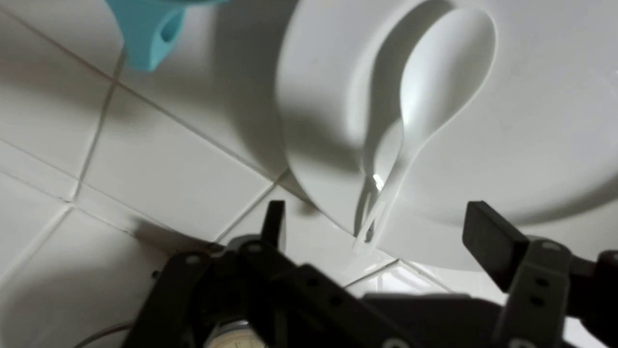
* **nearer the camera, the white spoon at [447, 77] or the surface at [301, 241]:** white spoon at [447, 77]
* **depth to the surface at [407, 90] (mm):** 161
* **the pale plate at [556, 130] ↔ the surface at [479, 219] distance (mm):** 59
* **the pale plate at [556, 130] camera range (mm):** 161
* **farther one between the surface at [479, 219] and the surface at [555, 319]:** surface at [479, 219]
* **the surface at [45, 235]–the white spoon at [447, 77] distance (mm):** 298
* **the surface at [45, 235] depth (from camera) (mm):** 270
* **measured distance the surface at [555, 319] to the surface at [407, 90] (mm):** 109
